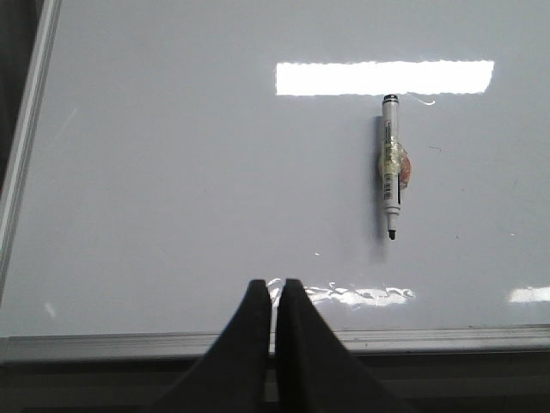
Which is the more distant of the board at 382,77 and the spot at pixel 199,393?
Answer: board at 382,77
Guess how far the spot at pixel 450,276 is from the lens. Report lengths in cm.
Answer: 36.7
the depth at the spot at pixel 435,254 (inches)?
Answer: 14.6
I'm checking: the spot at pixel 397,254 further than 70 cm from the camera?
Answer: no
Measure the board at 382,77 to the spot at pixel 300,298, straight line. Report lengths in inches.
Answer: 14.8
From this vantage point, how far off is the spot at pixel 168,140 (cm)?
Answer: 39.8
